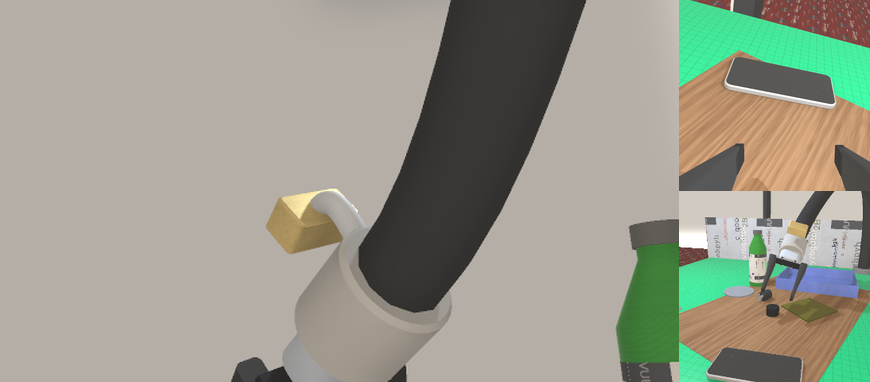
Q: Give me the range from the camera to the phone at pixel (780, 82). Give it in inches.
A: 12.3 inches
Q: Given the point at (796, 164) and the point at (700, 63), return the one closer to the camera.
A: the point at (796, 164)
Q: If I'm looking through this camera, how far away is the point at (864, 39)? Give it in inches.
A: 88.4 inches
